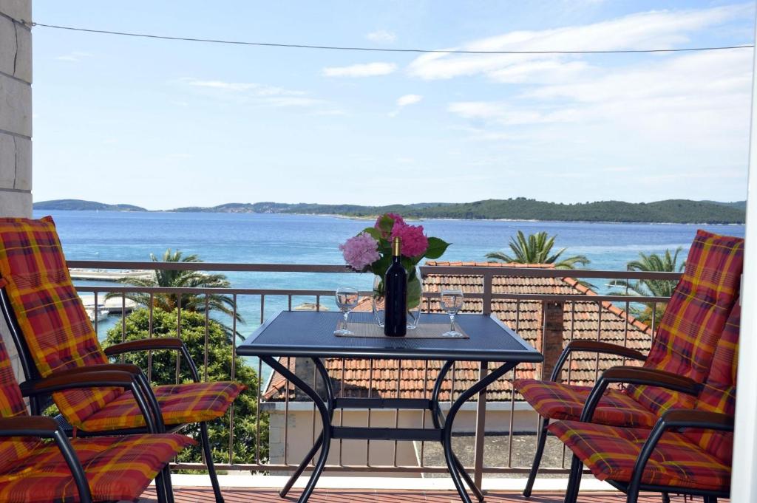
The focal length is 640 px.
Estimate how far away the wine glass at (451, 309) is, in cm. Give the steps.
Endpoints: (452, 289), (451, 337)
True span: about 19.5 cm
Span in pixels = sqrt((452 - 451)^2 + (337 - 289)^2) = 48 px
Depth = focal length * true span / span in pixels = 640 * 19.5 / 48 = 260.0 cm
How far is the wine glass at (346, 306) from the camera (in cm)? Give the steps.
Endpoints: (347, 287), (345, 335)
True span: about 19.8 cm
Span in pixels = sqrt((347 - 345)^2 + (335 - 287)^2) = 48 px
Depth = focal length * true span / span in pixels = 640 * 19.8 / 48 = 264.0 cm
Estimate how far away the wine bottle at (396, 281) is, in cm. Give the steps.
Endpoints: (397, 236), (395, 337)
True span: about 39.1 cm
Span in pixels = sqrt((397 - 395)^2 + (337 - 236)^2) = 101 px
Depth = focal length * true span / span in pixels = 640 * 39.1 / 101 = 247.8 cm
